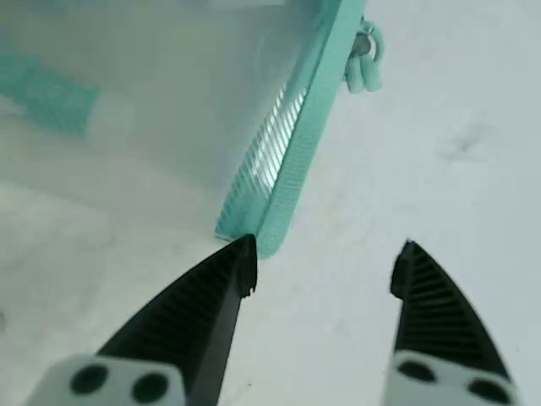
Query: Estimate the distance between the camera and the point at column 183, row 227.
1) 16.9 cm 2) 10.5 cm
Result: 1)
Query: Estimate the distance between the camera and the point at column 482, row 144.
1) 13.5 cm 2) 20.7 cm
Result: 2)
Query: Estimate the distance between the camera and the point at column 129, row 351.
1) 12.6 cm 2) 8.7 cm
Result: 2)
